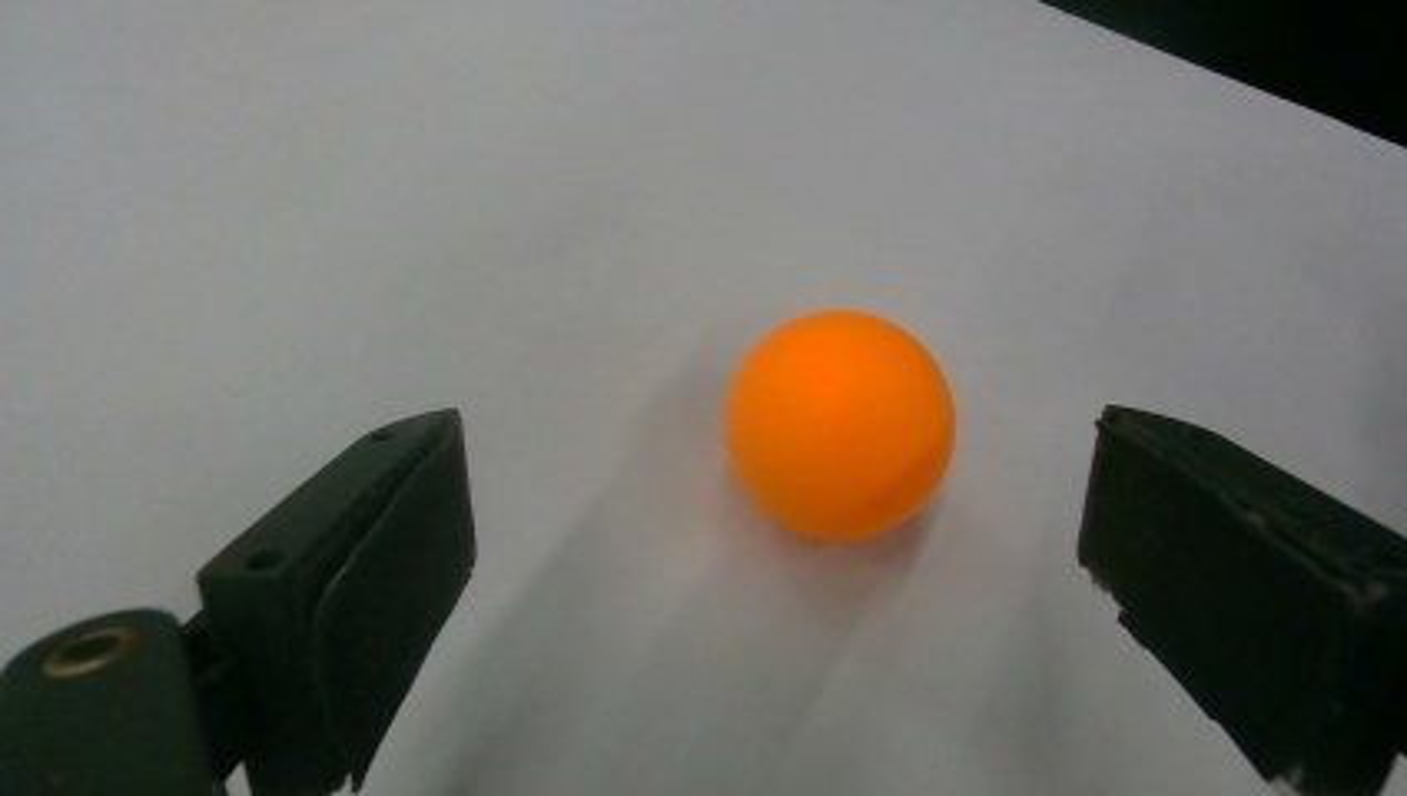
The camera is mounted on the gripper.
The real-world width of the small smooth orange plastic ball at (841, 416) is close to 3.7 cm.
